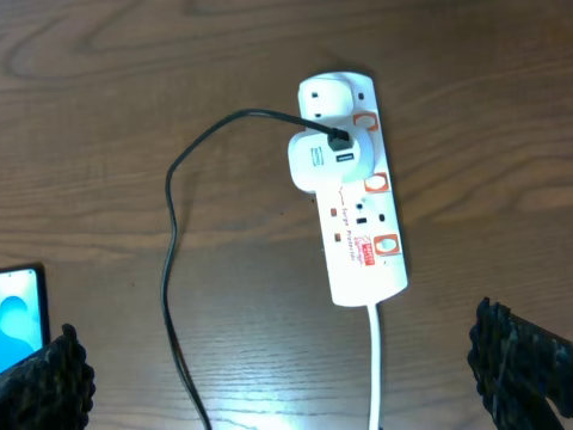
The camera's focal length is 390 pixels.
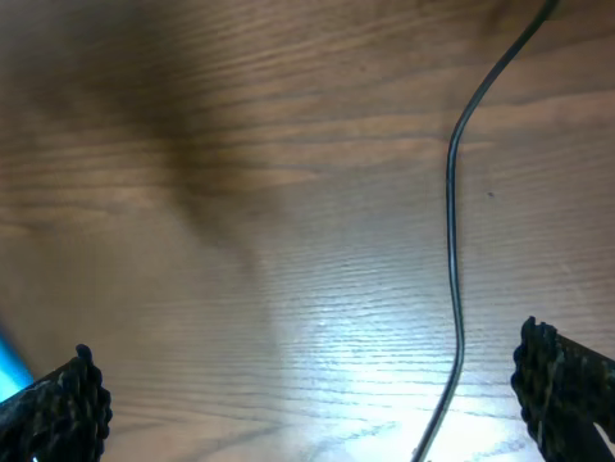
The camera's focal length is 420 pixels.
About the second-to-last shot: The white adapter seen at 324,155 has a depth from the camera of 0.313 m.
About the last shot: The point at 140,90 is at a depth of 0.309 m.
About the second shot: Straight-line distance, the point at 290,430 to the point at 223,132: 0.227 m.
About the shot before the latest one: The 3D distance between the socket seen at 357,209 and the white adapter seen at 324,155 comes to 0.057 m.
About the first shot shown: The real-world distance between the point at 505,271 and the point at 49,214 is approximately 0.462 m.
